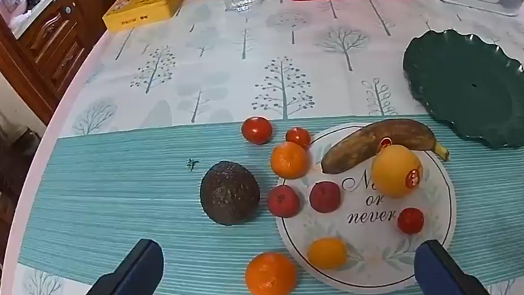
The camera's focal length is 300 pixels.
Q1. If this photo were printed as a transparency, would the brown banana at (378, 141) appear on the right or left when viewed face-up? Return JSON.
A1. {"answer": "right"}

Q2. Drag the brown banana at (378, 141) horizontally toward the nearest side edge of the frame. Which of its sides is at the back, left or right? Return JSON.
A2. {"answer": "left"}

